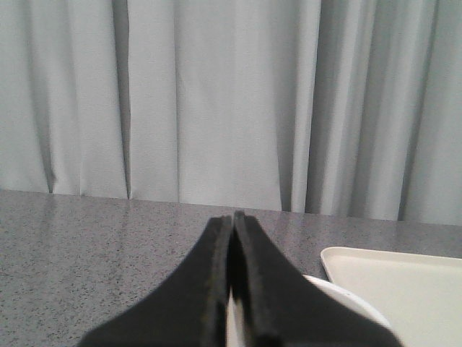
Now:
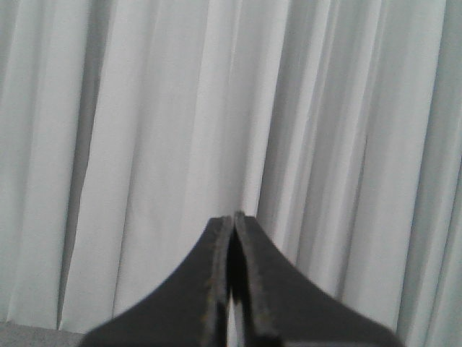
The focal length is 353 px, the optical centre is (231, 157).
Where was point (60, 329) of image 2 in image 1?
[131, 198]
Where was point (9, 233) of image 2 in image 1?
[67, 113]
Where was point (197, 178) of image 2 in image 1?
[246, 35]
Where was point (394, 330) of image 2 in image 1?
out of view
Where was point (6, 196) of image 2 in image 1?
[56, 75]
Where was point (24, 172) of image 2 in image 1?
[69, 47]
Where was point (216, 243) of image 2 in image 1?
on the gripper
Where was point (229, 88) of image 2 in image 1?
out of view
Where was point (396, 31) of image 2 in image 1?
out of view
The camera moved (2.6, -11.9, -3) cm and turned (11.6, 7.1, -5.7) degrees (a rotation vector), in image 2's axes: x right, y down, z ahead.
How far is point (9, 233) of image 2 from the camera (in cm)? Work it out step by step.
Match in image 1: (67, 113)
Lens distortion: small
With the camera's turn undone = (67, 113) rotated by (-11.6, -7.1, 5.7) degrees = (14, 165)
Shift in y = 165 - 233 = -68 px
Pixels from centre = 165 - 157 = 8 px
Depth = (focal length · move down - pixels from centre · move ahead) / shift = (353 · (-11.9) - 8 · (-3)) / (-68) = (-4200.7 - (-24)) / (-68) = -4176.7 / (-68) = 61.4 cm
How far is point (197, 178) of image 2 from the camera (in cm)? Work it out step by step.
Match in image 1: (246, 35)
Lens distortion: small
With the camera's turn undone = (246, 35) rotated by (-11.6, -7.1, 5.7) degrees = (210, 111)
Shift in y = 111 - 178 = -67 px
Pixels from centre = 111 - 157 = -46 px
Depth = (focal length · move down - pixels from centre · move ahead) / shift = (353 · (-11.9) - (-46) · (-3)) / (-67) = (-4200.7 - 138) / (-67) = -4338.7 / (-67) = 64.8 cm
